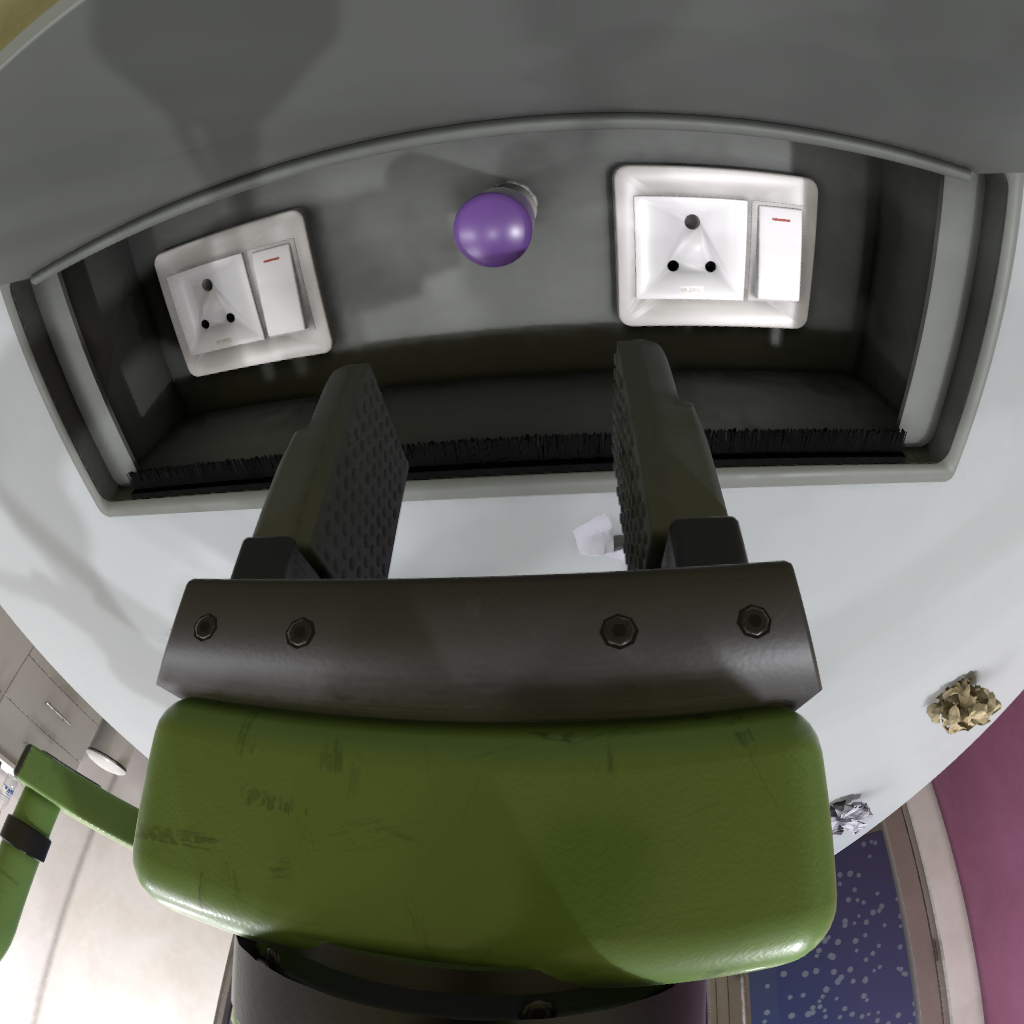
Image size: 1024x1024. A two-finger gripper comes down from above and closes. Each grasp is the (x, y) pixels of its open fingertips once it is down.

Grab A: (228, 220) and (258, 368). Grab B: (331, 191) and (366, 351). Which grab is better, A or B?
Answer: A

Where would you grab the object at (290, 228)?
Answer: [[222, 222], [263, 367]]

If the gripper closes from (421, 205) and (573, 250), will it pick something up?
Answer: Yes

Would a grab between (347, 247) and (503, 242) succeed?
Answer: No

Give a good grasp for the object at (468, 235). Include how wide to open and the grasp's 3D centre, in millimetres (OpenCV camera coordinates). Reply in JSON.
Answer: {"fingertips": [[446, 185], [551, 258]], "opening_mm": 47, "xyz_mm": [-4, -105, 168]}

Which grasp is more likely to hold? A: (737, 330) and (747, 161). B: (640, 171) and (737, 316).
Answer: A

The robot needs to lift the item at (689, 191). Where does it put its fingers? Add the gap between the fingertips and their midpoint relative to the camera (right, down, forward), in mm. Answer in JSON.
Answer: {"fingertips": [[713, 330], [717, 159]], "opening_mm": 90, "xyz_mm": [101, -130, 221]}

